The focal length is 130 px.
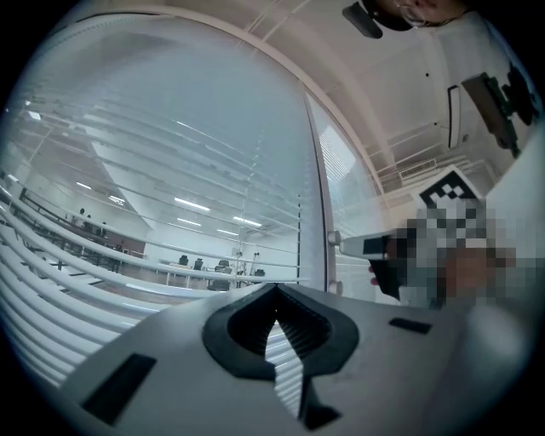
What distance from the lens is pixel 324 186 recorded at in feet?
0.927

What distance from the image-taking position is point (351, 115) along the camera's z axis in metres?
1.636

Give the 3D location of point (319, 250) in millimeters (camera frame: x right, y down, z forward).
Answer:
(84, 59, 223)

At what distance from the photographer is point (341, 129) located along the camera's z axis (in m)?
1.014

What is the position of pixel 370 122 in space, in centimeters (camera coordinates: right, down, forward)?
(168.7, -168.8, 160.8)

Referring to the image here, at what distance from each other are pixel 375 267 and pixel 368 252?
0.044m

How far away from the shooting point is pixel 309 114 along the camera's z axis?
421 mm

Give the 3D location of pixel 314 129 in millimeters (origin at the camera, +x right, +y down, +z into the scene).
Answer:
(143, -308, 382)

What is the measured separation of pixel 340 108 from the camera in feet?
5.242

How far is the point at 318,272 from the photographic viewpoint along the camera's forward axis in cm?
21.0

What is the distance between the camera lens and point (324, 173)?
306mm

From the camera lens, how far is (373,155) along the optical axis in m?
2.188

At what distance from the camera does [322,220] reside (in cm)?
24.7
